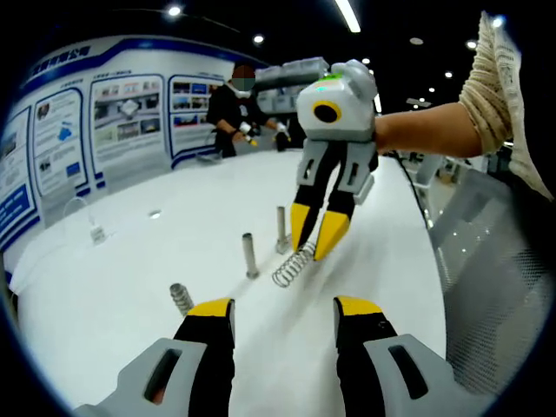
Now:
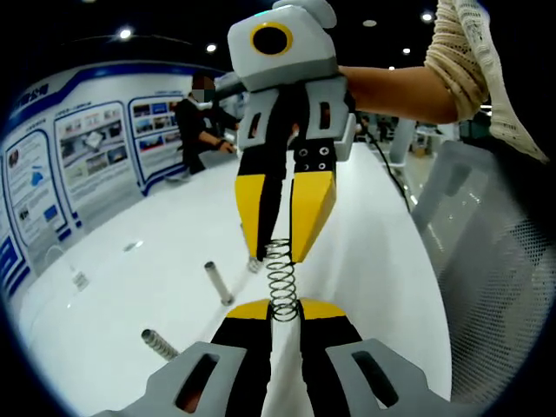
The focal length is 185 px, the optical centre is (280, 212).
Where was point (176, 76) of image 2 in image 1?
[220, 60]
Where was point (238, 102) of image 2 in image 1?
[278, 97]
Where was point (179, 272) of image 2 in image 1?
[207, 242]
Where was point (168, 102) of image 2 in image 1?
[209, 85]
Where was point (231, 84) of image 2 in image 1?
[273, 78]
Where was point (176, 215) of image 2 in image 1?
[207, 192]
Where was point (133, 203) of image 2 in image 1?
[161, 174]
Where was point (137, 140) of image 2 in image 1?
[172, 115]
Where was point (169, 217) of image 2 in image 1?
[199, 192]
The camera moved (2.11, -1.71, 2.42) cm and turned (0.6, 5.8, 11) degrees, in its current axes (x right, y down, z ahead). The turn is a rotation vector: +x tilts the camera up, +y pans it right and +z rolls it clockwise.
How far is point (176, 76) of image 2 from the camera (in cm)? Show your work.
Same point in image 1: (220, 60)
Lens distortion: too large to triangulate
Estimated depth ≈ 183.2 cm
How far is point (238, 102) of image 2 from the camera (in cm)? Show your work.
Same point in image 1: (278, 97)
Lens distortion: too large to triangulate
Estimated depth ≈ 234.8 cm
